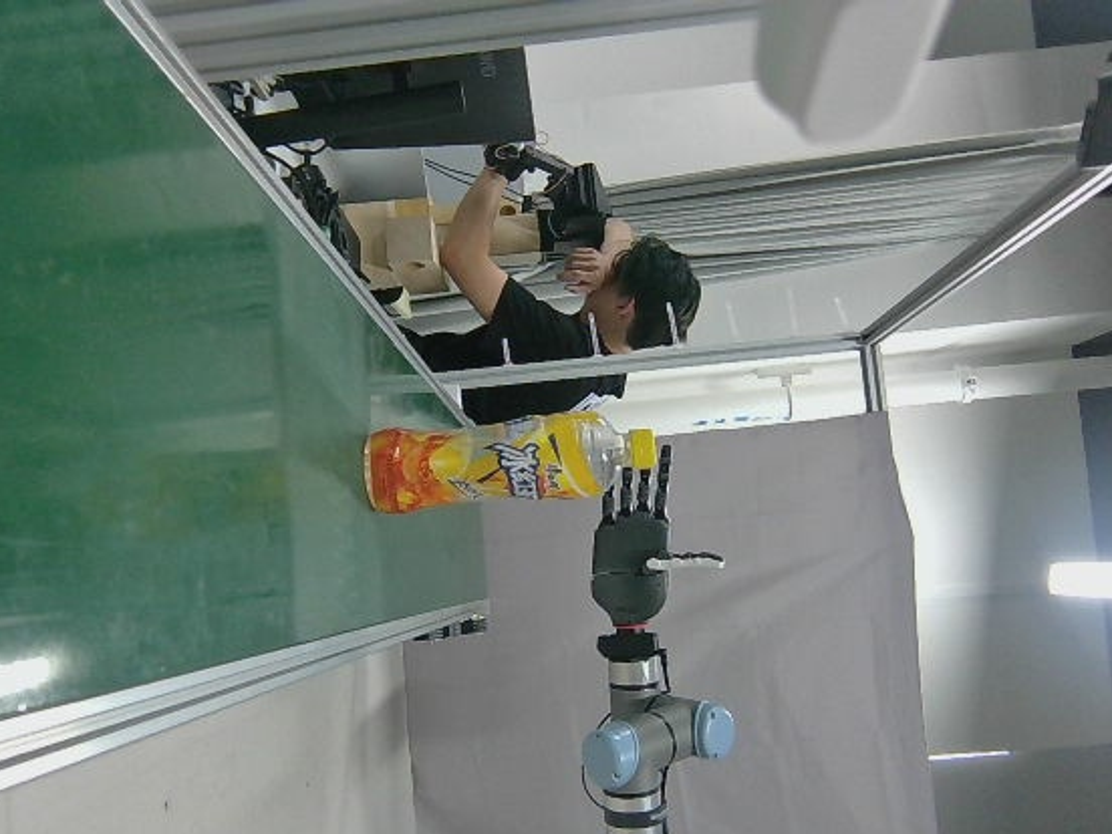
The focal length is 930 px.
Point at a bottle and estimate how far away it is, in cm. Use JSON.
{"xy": [565, 454], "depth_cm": 72.5}
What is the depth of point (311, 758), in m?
1.119
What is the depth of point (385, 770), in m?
1.484
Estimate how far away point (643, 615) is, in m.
1.300
